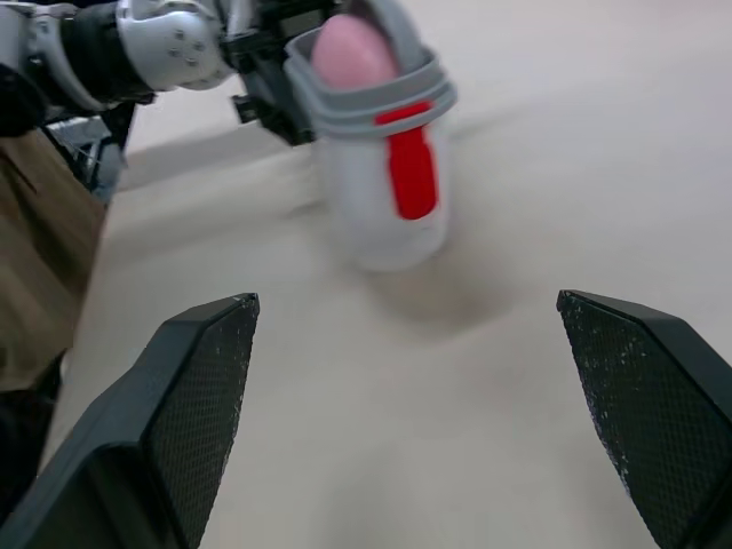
Looking at this photo, is the surface at column 170, row 498 farther from the camera than the red strip @ column 411, row 160?
No
Roughly how far is the surface at column 170, row 498 from the red strip @ column 411, row 160 in the actual scene? Answer in a sentence.
Between the surface at column 170, row 498 and the red strip @ column 411, row 160, the distance is 4.8 inches.
Which one is deeper in the image, the surface at column 637, row 493 or the surface at column 187, row 66? Answer in a sentence.
Of the surface at column 187, row 66 and the surface at column 637, row 493, the one sitting further away is the surface at column 187, row 66.
the depth at the surface at column 177, row 63? Answer in a sentence.
From the viewpoint of this photo, the surface at column 177, row 63 is 11.0 inches away.
In terms of distance to the camera, which is greater: the surface at column 693, row 510 or the surface at column 406, row 188? Answer in a sentence.
Out of the surface at column 693, row 510 and the surface at column 406, row 188, the one further from the camera is the surface at column 406, row 188.
How far away does the surface at column 397, row 141 sit from the point where this was shot? Answer in a sentence.
From where the picture was taken, the surface at column 397, row 141 is about 5.8 inches away.
What distance separates the surface at column 693, row 510 from the surface at column 637, row 493? Reply in plain English.
Straight-line distance, the surface at column 693, row 510 to the surface at column 637, row 493: 0.5 inches.
How distant is the surface at column 406, row 188 from the surface at column 397, row 141? Answer in a sentence.
Taking depth into account, the surface at column 397, row 141 and the surface at column 406, row 188 are 0.7 inches apart.
